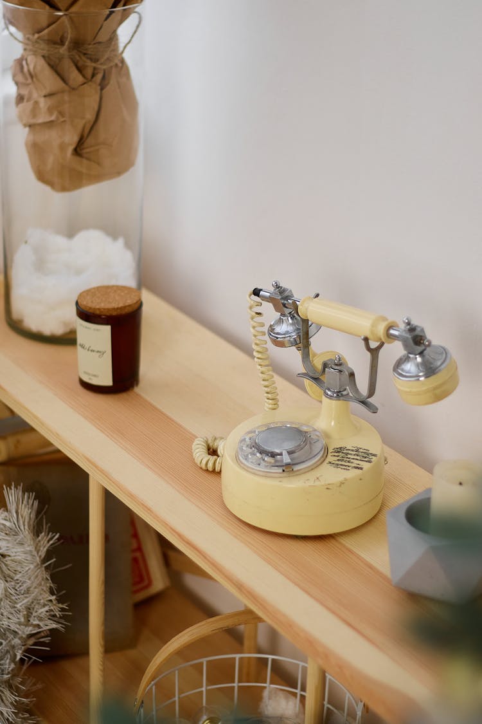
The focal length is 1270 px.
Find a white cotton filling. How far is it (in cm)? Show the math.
Position in the image: (64, 275)
Edge pixels: (12, 304), (123, 242)
Span in the image = √((123 − 12)² + (304 − 242)²) = 127 px
Real span ≈ 15.9 cm
Depth = focal length × real span / span in the image = 1270 × 15.9 / 127 = 159.0 cm
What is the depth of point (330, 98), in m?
1.422
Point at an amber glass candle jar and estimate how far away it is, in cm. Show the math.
Position in the image: (108, 337)
Edge pixels: (108, 392), (110, 285)
Span in the image = √((110 − 108)² + (392 − 285)²) = 107 px
Real span ≈ 12.2 cm
Depth = focal length × real span / span in the image = 1270 × 12.2 / 107 = 144.8 cm
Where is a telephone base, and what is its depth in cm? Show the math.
Position in the image: (312, 487)
Edge pixels: (222, 491), (383, 471)
Span in the image = √((383 − 222)² + (491 − 471)²) = 162 px
Real span ≈ 16.1 cm
Depth = focal length × real span / span in the image = 1270 × 16.1 / 162 = 126.2 cm
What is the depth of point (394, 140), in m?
1.357
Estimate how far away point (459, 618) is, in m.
0.826
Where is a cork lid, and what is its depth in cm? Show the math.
Position in the image: (110, 300)
Edge pixels: (77, 300), (140, 299)
Span in the image = √((140 − 77)² + (300 − 299)²) = 63 px
Real span ≈ 7.2 cm
Depth = focal length × real span / span in the image = 1270 × 7.2 / 63 = 145.1 cm
